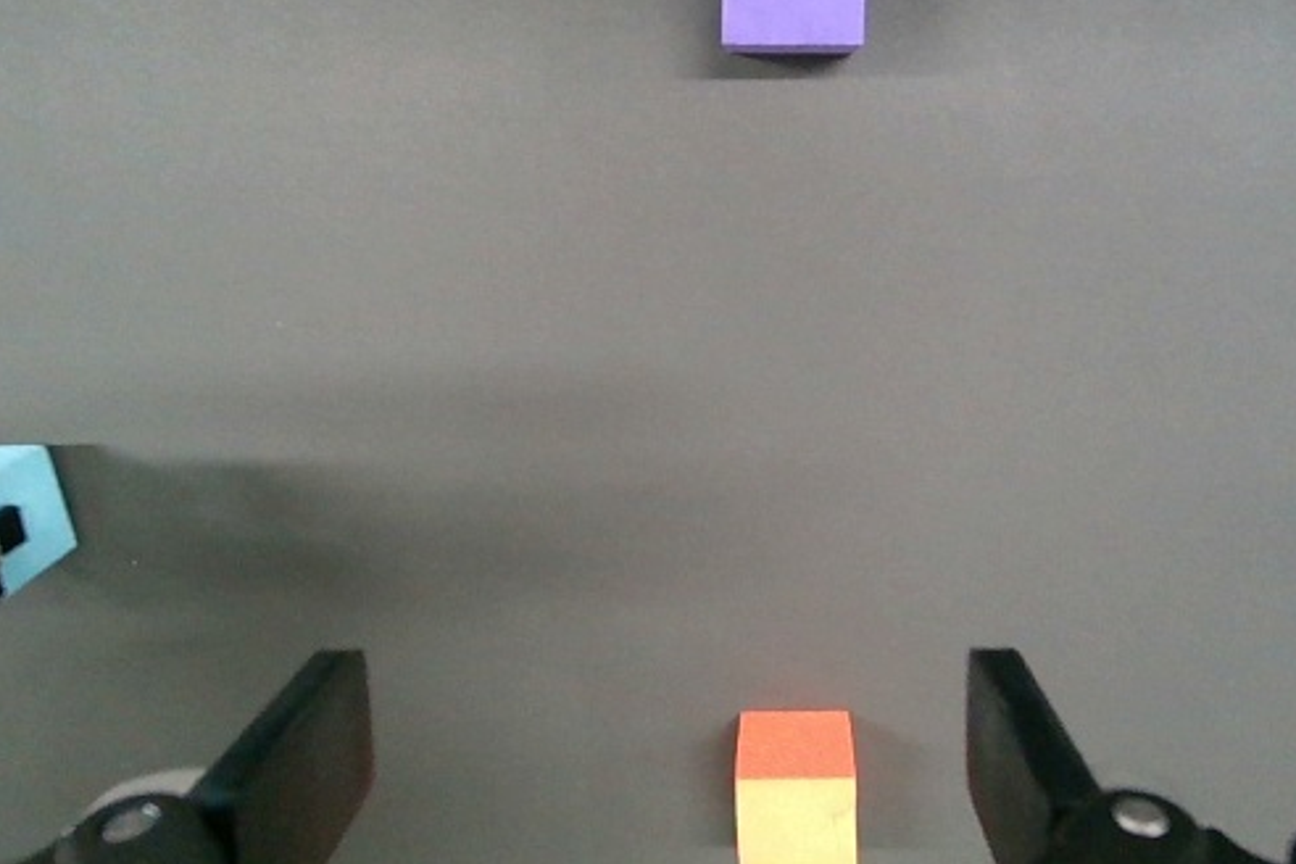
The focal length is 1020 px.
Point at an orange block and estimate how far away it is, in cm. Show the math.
Pixel: (794, 754)
Edges: (736, 799), (854, 799)
Apparent size = 854 - 736 = 118 px
Physical size ~ 5.9 cm
Distance from the camera = focal length * physical size / apparent size = 1020 * 5.9 / 118 = 51.0 cm
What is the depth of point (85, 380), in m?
0.55
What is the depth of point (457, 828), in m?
0.59
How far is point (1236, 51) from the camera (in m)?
0.48
